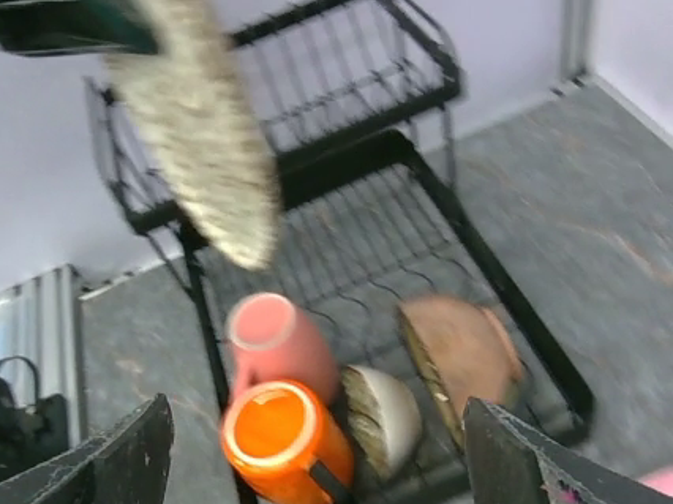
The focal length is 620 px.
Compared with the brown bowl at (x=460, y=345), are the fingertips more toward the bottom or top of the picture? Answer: The fingertips are nearer the bottom of the picture than the brown bowl at (x=460, y=345).
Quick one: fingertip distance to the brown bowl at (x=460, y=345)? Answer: It measures 30.9 centimetres.
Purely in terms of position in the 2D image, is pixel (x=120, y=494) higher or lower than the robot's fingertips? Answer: Pixel (x=120, y=494) is lower in the 2D image.
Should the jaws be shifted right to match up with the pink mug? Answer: no
